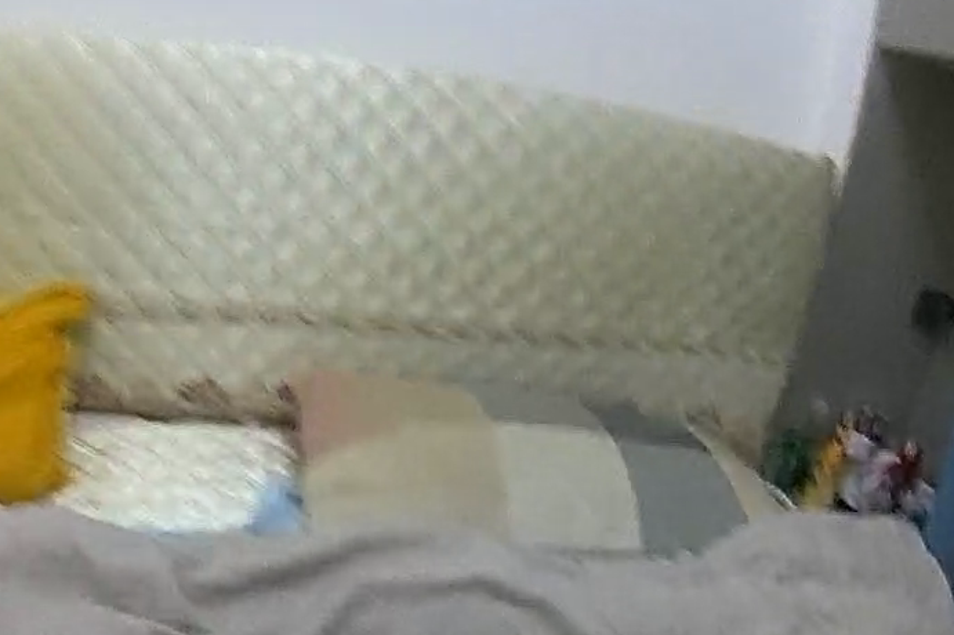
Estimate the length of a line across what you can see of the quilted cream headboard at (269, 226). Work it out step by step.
True span ≈ 52.3 cm
Endpoints: (256, 418), (282, 51)
Apparent span = √((282 - 256)² + (418 - 51)²) = 368 px
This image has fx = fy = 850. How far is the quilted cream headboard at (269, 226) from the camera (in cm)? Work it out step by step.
Distance from the camera = focal length · true span / apparent span = 850 · 52.3 / 368 = 120.8 cm
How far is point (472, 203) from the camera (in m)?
1.17
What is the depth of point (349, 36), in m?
1.13
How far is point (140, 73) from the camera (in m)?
1.04
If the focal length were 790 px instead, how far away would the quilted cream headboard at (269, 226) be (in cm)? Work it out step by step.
Distance from the camera = focal length · true span / apparent span = 790 · 52.3 / 368 = 112.3 cm
